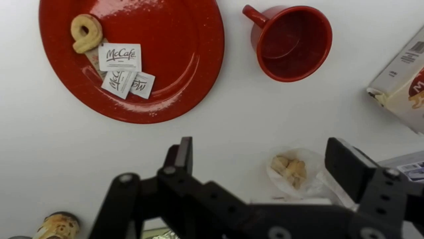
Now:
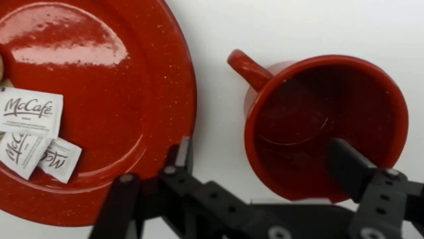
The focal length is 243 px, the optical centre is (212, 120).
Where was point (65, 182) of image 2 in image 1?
[147, 98]
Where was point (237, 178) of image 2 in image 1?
[249, 83]
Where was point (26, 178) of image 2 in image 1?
[124, 98]
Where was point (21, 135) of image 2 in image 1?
[118, 72]
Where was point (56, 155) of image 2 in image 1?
[139, 82]
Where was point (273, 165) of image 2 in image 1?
[270, 68]
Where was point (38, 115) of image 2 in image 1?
[128, 58]
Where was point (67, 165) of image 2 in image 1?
[146, 87]
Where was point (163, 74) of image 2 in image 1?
[203, 23]
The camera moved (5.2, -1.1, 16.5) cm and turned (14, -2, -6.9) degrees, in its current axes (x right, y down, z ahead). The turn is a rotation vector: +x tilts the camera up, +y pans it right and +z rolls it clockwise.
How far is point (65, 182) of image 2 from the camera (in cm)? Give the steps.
Same point in image 1: (147, 98)
Lens distortion: small
Without the rotation = (147, 98) rotated by (-14, 2, 6.9) degrees = (155, 150)
Disparity in x = 155 - 65 = 90 px
Pixels from centre = 155 - 212 = -57 px
Depth = (focal length * move right - pixels from centre * move ahead) / disparity = (243 * 5.2 - (-57) * 16.5) / 90 = (1263.6 - (-940.5)) / 90 = 2204.1 / 90 = 24.5 cm
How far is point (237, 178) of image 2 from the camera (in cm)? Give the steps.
Same point in image 1: (249, 83)
Lens distortion: small
Without the rotation = (249, 83) rotated by (-14, 2, 6.9) degrees = (258, 148)
Disparity in y = 148 - 178 = -30 px
Pixels from centre = 148 - 120 = 28 px
Depth = (focal length * move down - pixels from centre * move ahead) / disparity = (243 * (-1.1) - 28 * 16.5) / (-30) = (-267.3 - 462) / (-30) = -729.3 / (-30) = 24.3 cm
